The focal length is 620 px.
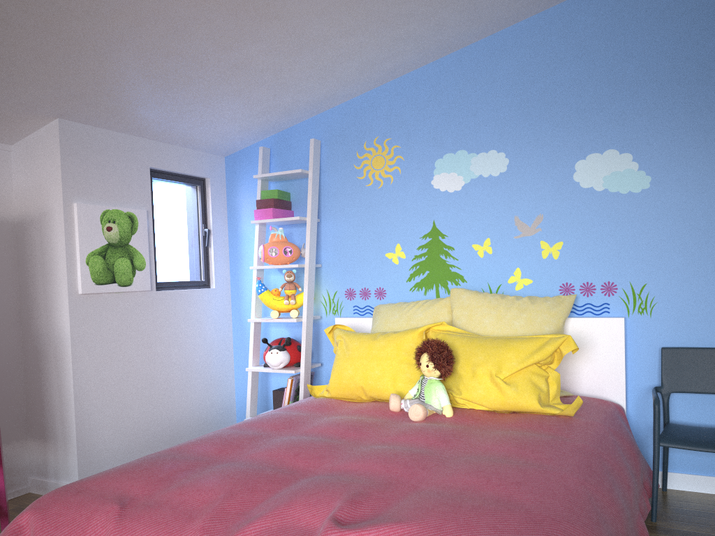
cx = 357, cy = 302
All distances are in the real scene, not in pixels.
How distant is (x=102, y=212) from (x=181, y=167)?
68cm

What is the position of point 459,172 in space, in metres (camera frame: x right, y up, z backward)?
(0.54, 0.69, -3.28)

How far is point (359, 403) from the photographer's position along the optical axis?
280cm

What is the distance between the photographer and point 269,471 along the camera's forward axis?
187cm

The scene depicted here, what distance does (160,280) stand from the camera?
141 inches

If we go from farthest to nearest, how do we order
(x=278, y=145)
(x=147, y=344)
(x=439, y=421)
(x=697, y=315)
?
1. (x=278, y=145)
2. (x=147, y=344)
3. (x=697, y=315)
4. (x=439, y=421)

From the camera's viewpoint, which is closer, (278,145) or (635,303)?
(635,303)

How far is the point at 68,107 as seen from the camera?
9.34 feet

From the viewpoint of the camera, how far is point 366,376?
2803mm

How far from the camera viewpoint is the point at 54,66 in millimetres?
2487

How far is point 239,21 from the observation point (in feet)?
8.17

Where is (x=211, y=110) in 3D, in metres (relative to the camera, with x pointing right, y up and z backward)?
(-0.77, 1.01, -3.25)

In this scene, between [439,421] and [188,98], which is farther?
[188,98]

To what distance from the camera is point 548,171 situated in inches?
121

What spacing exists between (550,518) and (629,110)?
6.95 feet

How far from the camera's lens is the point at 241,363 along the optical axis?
4023mm

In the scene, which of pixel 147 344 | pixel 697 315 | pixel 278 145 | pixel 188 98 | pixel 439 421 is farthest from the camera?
pixel 278 145

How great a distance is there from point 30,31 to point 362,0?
1271 mm

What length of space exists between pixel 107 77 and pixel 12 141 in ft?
2.45

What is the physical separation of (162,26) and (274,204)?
1327 millimetres

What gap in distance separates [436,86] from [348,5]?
2.88 feet

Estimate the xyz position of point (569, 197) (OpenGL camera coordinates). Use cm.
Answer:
(104, 51, -303)

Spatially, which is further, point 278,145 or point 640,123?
point 278,145
